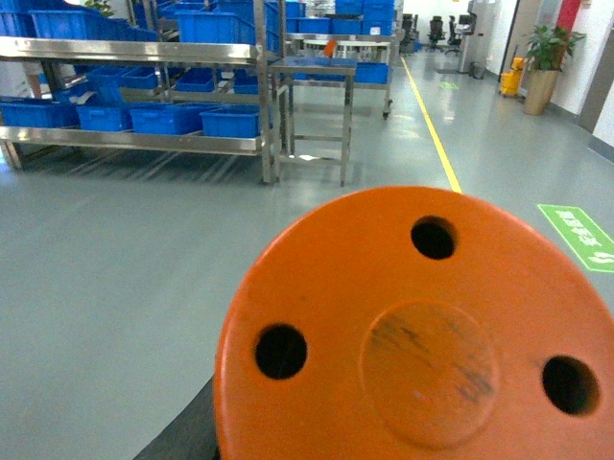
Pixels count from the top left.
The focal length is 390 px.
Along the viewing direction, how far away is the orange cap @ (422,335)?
roughly 7.0 cm
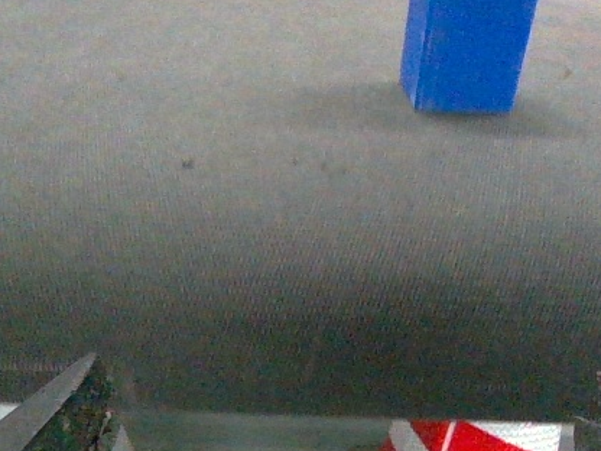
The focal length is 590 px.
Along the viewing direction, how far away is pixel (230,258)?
roughly 18.0 cm
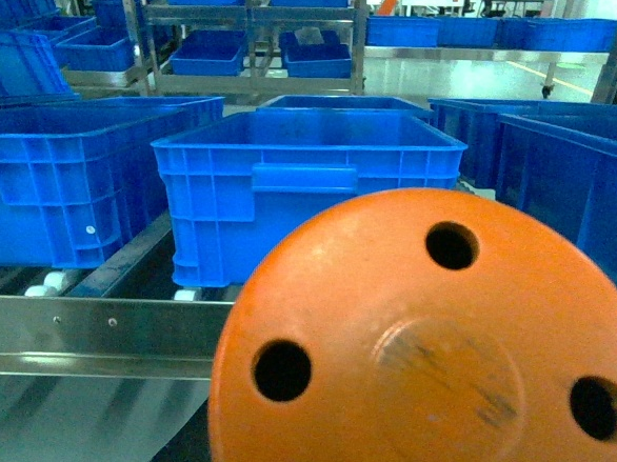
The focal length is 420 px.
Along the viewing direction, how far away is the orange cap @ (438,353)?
roughly 6.7 cm
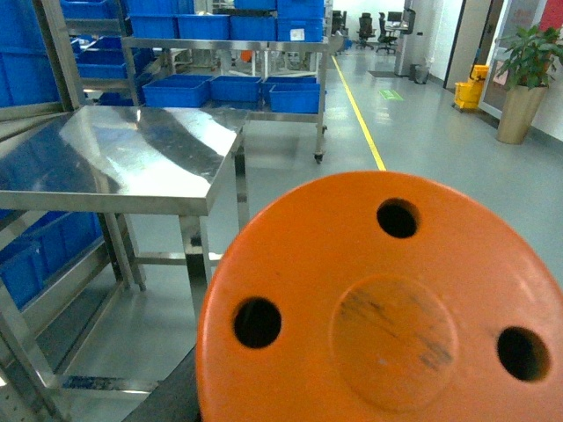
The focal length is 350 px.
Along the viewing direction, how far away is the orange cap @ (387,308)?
roughly 6.8 cm
